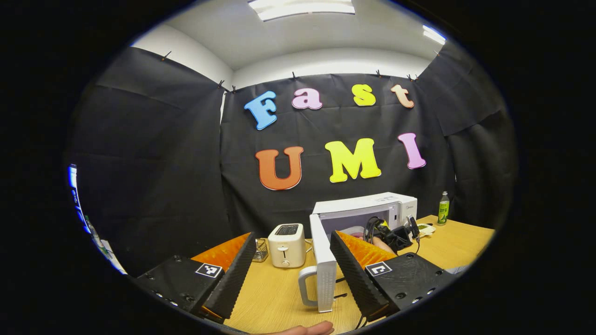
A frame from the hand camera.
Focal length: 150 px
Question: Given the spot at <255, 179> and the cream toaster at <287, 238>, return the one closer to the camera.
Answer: The cream toaster at <287, 238>

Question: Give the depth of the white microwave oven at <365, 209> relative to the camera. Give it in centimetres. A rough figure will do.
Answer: Roughly 46 cm

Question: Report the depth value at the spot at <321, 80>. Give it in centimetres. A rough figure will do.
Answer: Roughly 99 cm

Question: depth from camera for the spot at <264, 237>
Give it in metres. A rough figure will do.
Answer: Roughly 0.88 m

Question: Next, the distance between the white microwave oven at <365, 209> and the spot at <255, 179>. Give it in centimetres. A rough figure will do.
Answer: Roughly 69 cm

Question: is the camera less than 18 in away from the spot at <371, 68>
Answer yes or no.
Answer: No

